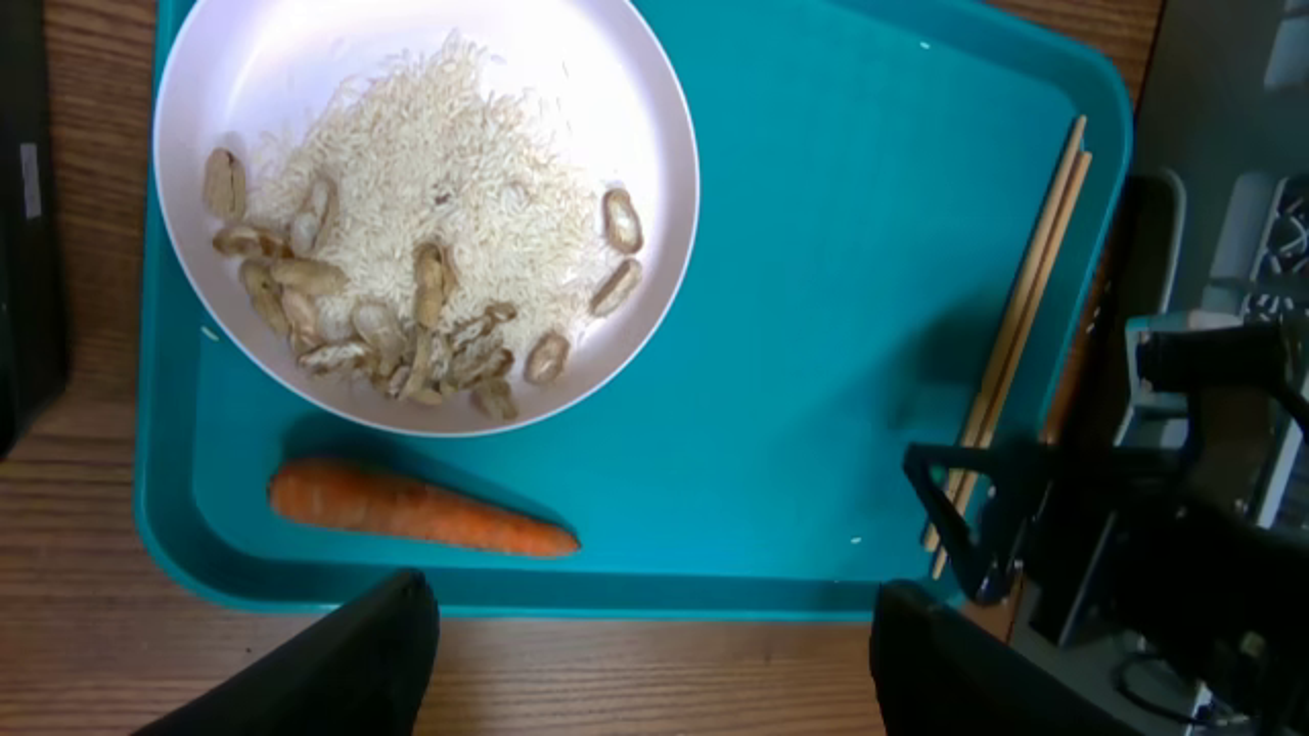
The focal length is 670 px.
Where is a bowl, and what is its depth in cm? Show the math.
Pixel: (266, 54)
Endpoints: (164, 217), (696, 217)
Size in pixels = 696 − 164 = 532 px
Real size ≈ 18.4 cm
Depth = focal length × real size ÷ size in pixels = 670 × 18.4 ÷ 532 = 23.2 cm
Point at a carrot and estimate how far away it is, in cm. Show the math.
Pixel: (338, 497)
Endpoints: (271, 485), (554, 526)
Size in pixels = √((554 − 271)² + (526 − 485)²) = 286 px
Real size ≈ 11.3 cm
Depth = focal length × real size ÷ size in pixels = 670 × 11.3 ÷ 286 = 26.5 cm
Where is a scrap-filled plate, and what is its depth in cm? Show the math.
Pixel: (471, 113)
Endpoints: (164, 217), (696, 217)
Size in pixels = 696 − 164 = 532 px
Real size ≈ 18.4 cm
Depth = focal length × real size ÷ size in pixels = 670 × 18.4 ÷ 532 = 23.2 cm
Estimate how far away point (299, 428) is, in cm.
26.3
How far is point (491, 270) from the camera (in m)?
0.256
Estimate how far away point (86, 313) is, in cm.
23.6
